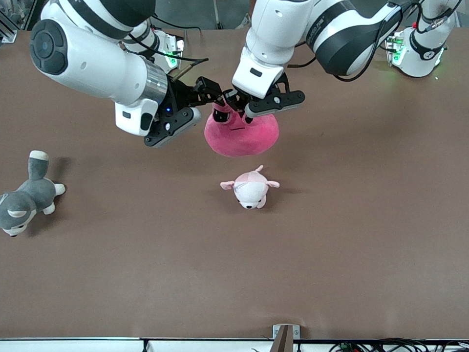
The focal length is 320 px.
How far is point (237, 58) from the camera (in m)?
1.320
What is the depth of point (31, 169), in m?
1.047
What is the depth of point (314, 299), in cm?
99.6
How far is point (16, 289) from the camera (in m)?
1.017
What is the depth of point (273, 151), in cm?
117.3
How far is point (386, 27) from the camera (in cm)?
52.0
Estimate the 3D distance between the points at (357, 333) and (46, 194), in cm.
109.4
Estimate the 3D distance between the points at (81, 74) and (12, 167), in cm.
101.8
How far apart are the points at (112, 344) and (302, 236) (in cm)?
66.0
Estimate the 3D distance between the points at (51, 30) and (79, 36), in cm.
3.1
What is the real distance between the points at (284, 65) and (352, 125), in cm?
68.9
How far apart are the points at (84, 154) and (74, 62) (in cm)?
89.4
